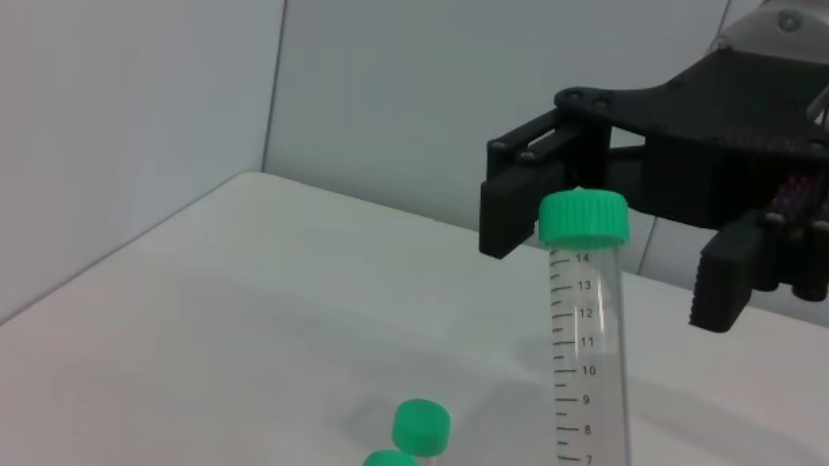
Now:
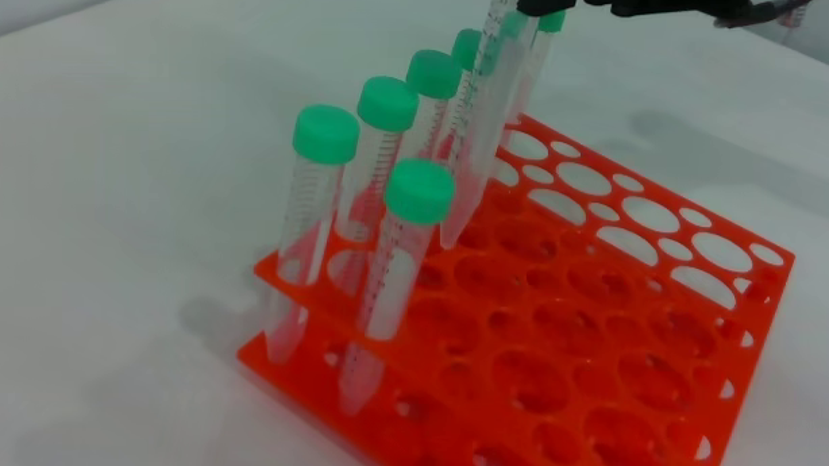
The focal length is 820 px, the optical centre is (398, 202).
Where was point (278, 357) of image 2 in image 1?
out of view
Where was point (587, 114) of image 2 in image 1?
[481, 445]
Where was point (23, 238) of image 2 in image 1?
out of view
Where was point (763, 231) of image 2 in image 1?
out of view
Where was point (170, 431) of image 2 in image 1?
out of view
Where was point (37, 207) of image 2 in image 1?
out of view
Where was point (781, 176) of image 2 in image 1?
out of view
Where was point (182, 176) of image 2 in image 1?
out of view
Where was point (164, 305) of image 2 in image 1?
out of view
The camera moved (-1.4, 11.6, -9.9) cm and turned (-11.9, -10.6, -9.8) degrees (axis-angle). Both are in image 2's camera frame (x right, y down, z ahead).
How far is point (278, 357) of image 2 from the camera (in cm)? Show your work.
Same point in image 1: out of view, so can't triangulate
Depth ≈ 31.4 cm
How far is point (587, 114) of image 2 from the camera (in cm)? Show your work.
Same point in image 1: (481, 445)
Lens distortion: small
Corrected for the turn = (481, 445) rotated by (11.9, 10.6, 9.8) degrees = (604, 296)
Disparity in y = 296 − 114 = 182 px
Pixels from centre = 296 − 202 = 94 px
Depth = (focal length × move down − pixels from centre × move ahead) ÷ disparity = (820 × 11.6 − 94 × (-9.9)) ÷ 182 = (9512 − (-930.6)) ÷ 182 = 10442.6 ÷ 182 = 57.4 cm
